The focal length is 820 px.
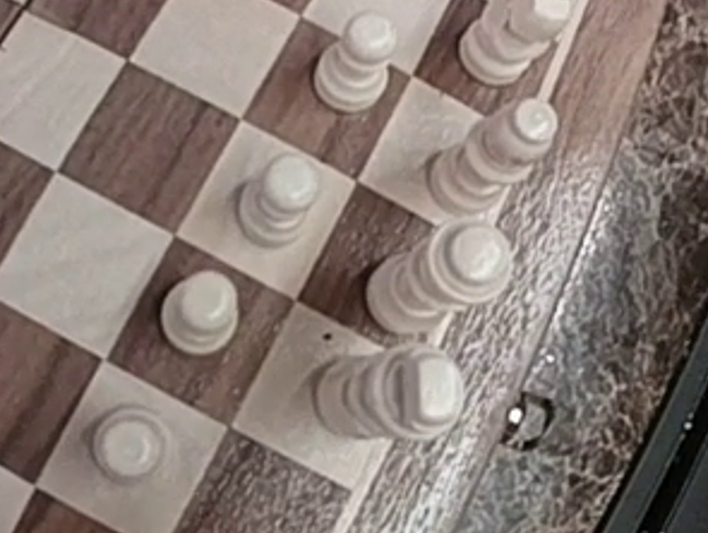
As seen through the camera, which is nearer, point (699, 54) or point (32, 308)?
point (32, 308)

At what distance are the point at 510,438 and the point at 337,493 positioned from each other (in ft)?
0.174

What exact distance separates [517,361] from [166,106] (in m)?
0.098

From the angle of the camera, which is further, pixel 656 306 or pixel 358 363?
pixel 656 306

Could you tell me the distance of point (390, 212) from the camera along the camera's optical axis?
0.185 m

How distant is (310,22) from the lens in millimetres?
190

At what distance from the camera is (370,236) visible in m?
0.183

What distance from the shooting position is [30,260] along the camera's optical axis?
16.5 centimetres

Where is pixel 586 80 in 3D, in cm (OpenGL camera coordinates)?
(6.0, 4.7, -20.4)

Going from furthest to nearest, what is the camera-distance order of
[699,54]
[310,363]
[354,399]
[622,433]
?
[699,54] > [622,433] > [310,363] > [354,399]

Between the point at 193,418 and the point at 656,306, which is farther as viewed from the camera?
the point at 656,306

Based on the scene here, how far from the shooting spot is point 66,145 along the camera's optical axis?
0.172 meters

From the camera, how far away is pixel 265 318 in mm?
175

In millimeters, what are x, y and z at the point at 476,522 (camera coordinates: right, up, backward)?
(32, -64, -201)

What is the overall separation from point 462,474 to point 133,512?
7.2 cm

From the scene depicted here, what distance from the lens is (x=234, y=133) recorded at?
18.0 centimetres

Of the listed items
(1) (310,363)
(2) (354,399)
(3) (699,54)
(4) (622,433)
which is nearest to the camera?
(2) (354,399)

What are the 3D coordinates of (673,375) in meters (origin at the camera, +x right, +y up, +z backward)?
(0.091, -0.030, -0.223)

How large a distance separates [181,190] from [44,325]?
0.041 meters

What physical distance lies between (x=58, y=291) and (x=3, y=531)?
0.052 metres

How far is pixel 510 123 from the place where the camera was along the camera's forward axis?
151mm

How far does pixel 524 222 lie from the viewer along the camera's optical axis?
0.192 meters

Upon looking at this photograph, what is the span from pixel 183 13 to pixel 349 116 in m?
0.046
